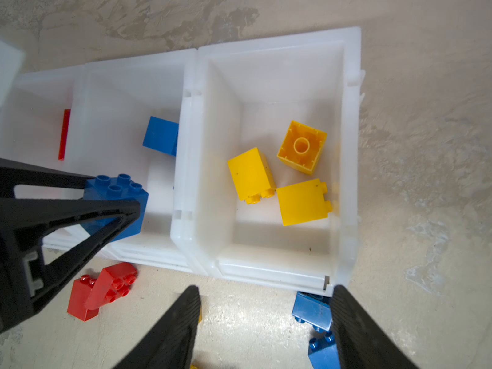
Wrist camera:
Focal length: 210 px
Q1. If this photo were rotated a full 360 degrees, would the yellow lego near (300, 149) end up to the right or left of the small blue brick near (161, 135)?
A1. right

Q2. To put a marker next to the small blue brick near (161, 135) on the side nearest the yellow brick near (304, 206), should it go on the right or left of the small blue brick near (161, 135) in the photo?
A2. right

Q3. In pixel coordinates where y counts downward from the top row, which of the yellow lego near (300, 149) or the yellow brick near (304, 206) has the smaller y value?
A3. the yellow lego

